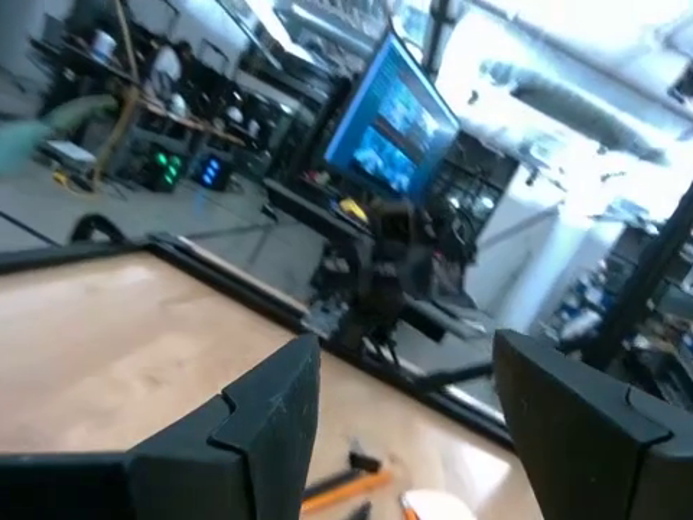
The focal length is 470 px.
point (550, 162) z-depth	192.4 inches
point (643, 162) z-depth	184.8 inches
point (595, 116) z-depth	176.0 inches
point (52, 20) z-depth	157.2 inches
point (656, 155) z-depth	178.2 inches
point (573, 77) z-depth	170.0 inches
